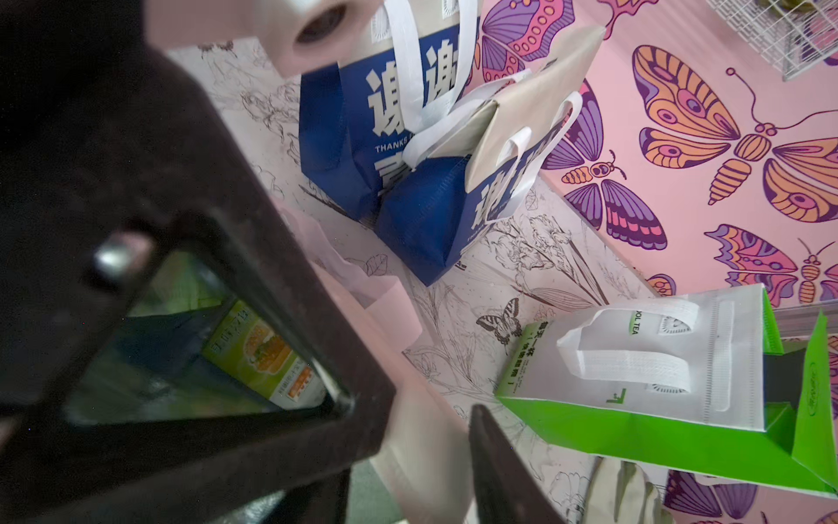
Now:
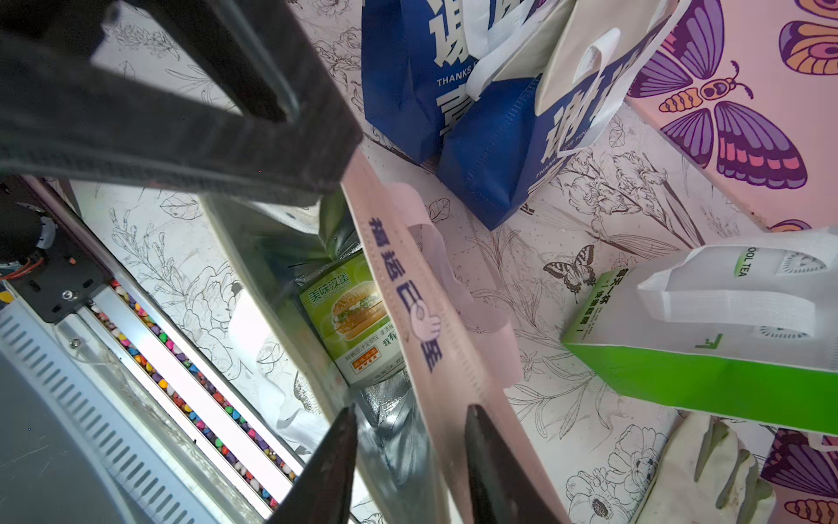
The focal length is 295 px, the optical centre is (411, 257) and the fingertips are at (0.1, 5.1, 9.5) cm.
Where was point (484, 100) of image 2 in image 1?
[419, 172]
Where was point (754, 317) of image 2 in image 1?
[647, 376]
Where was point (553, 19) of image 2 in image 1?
[479, 117]
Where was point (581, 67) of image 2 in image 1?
[502, 155]
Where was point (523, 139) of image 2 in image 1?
[456, 209]
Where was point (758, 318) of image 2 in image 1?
[650, 377]
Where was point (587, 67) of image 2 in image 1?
[506, 154]
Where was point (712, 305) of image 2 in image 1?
[616, 365]
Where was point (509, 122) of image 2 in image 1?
[443, 191]
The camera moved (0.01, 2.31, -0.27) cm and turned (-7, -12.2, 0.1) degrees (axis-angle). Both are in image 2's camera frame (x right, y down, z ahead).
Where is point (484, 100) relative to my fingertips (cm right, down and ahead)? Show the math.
Same point in image 1: (419, 172)
Lens distortion: small, but non-square pixels can throw off triangulation
Depth by eye ≈ 27.5 cm
Right of the camera ≈ 6.8 cm
Down from the camera ≈ -13.7 cm
From the fingertips = (right, down, depth) − fingertips = (6.8, -13.7, 27.5) − (0.1, 5.1, 9.5) = (6.7, -18.8, 18.0) cm
Between the fingers? no
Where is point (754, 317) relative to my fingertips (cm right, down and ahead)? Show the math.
Same point in image 1: (647, 376)
Lens distortion: small, but non-square pixels can throw off triangulation
Depth by eye ≈ 20.2 cm
Right of the camera ≈ 23.6 cm
Down from the camera ≈ 3.9 cm
From the fingertips = (right, down, depth) − fingertips = (23.6, 3.9, 20.2) − (0.1, 5.1, 9.5) = (23.5, -1.2, 10.7) cm
Between the fingers? no
